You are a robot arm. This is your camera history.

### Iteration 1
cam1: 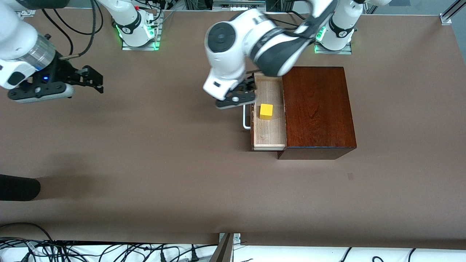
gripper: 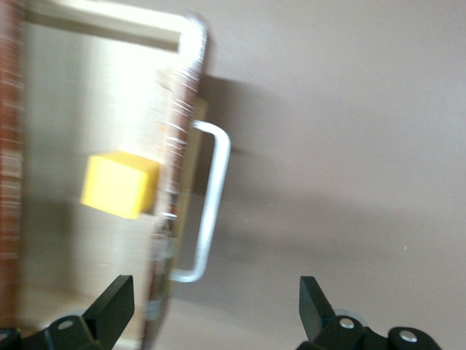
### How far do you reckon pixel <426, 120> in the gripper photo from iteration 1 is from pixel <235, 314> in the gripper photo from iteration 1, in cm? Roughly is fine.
I'd say 41cm.

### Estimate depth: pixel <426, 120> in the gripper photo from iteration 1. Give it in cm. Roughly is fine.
Depth: 38cm.


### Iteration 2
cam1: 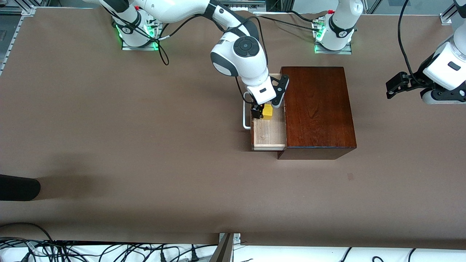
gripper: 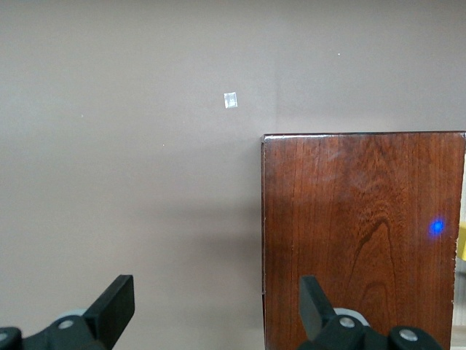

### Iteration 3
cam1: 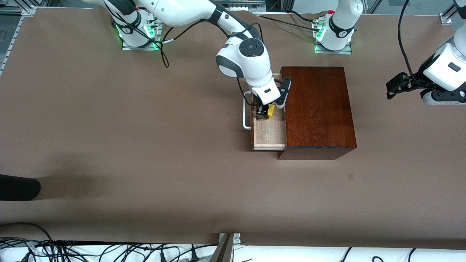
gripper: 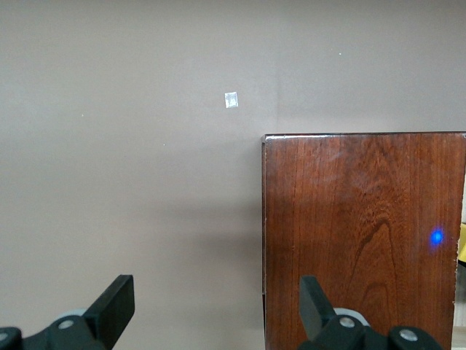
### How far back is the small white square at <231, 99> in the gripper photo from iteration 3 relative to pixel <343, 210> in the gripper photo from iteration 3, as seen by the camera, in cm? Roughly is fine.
My estimate is 20cm.

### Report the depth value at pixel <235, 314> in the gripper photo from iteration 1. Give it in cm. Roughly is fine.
Somewhere near 46cm.

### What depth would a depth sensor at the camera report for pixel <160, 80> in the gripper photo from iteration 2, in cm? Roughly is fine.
About 57cm.

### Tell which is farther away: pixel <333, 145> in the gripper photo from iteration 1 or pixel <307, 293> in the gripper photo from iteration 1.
Pixel <333, 145> in the gripper photo from iteration 1 is more distant.

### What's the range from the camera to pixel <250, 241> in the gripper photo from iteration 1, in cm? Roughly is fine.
Estimated at 44cm.

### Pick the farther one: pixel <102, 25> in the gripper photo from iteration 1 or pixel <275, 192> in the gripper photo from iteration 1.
It's pixel <275, 192> in the gripper photo from iteration 1.

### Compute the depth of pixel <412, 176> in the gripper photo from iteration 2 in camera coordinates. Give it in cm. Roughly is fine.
Its depth is about 36cm.

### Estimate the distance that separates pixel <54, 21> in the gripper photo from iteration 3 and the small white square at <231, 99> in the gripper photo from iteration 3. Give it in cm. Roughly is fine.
Best guess: 39cm.

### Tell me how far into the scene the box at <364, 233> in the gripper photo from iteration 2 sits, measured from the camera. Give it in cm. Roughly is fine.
About 37cm from the camera.

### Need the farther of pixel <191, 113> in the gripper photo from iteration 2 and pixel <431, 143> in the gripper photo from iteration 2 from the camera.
Pixel <191, 113> in the gripper photo from iteration 2, by depth.

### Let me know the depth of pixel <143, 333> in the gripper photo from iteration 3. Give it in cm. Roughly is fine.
The depth is 64cm.

